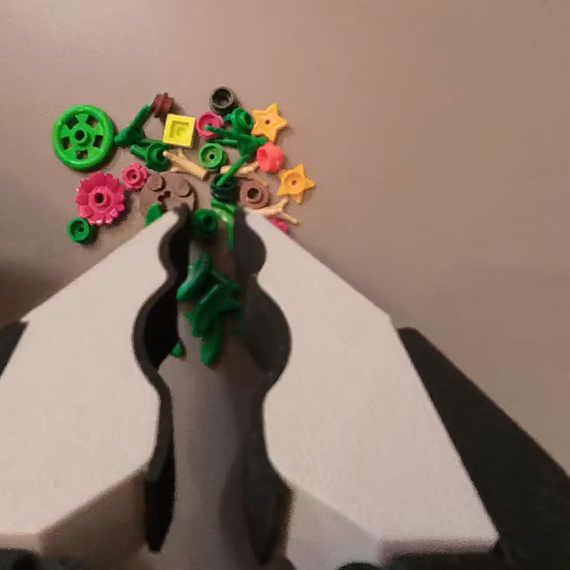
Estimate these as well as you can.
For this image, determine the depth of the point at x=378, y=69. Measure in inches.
6.1 inches
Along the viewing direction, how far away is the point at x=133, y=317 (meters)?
0.093 meters
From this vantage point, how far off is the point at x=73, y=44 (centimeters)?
16.2 centimeters
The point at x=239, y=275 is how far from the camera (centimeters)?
13.1 centimeters
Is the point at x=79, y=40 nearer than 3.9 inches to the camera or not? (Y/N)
N
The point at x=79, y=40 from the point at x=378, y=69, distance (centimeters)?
8.7 centimeters
